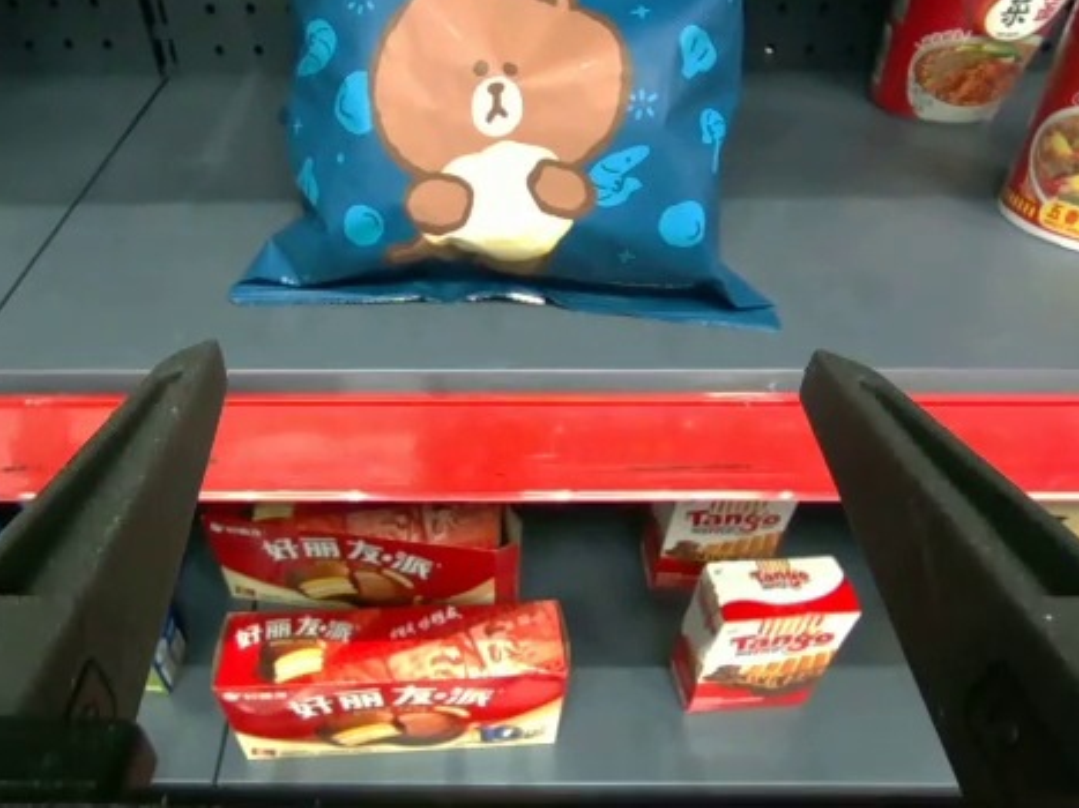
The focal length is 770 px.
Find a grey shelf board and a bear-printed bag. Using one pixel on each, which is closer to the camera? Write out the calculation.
Grey shelf board: pixel (851, 742), depth ~ 59.1 cm
Bear-printed bag: pixel (511, 105), depth ~ 26.3 cm
Compare the depths: 26.3 < 59.1
Closer to the camera: bear-printed bag
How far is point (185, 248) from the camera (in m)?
0.340
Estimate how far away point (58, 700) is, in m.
0.070
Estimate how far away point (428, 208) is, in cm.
27.3
